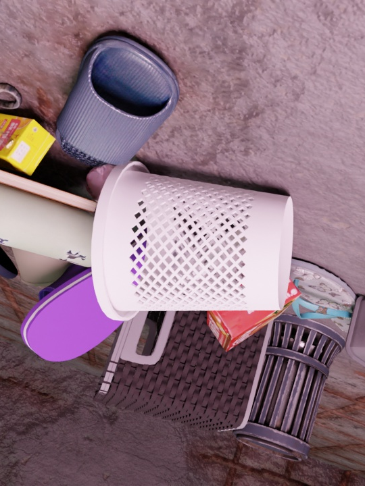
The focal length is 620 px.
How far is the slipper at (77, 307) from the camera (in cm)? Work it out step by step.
Edge pixels: (23, 341), (94, 283)
True size parallel to the image plane ≈ 13.5 cm
Apparent size = sqrt((94 - 23)^2 + (341 - 283)^2) = 92 px
Depth = focal length * true size / apparent size = 620 * 13.5 / 92 = 91.0 cm
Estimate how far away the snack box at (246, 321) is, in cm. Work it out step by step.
Edge pixels: (213, 335), (293, 282)
True size parallel to the image plane ≈ 14.1 cm
Apparent size = sqrt((293 - 213)^2 + (335 - 282)^2) = 96 px
Depth = focal length * true size / apparent size = 620 * 14.1 / 96 = 91.1 cm
